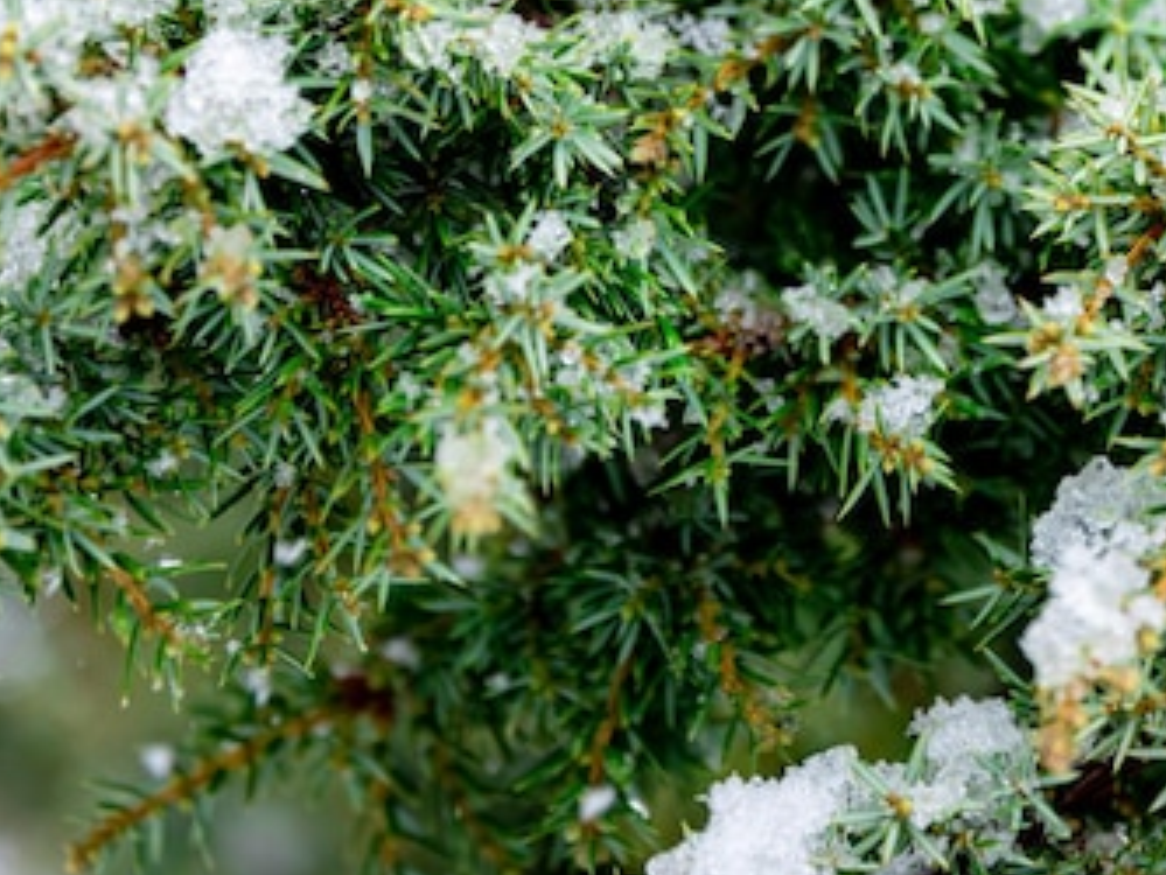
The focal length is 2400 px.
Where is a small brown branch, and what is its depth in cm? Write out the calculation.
Location: (190, 785)
Edges: (68, 859), (327, 708)
Apparent size = sqrt((327 - 68)^2 + (859 - 708)^2) = 300 px
True size ≈ 5.0 cm
Distance from the camera = focal length * true size / apparent size = 2400 * 5.0 / 300 = 40.0 cm
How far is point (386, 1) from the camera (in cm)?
33.5
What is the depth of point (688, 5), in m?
0.391
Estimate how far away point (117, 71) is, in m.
0.330
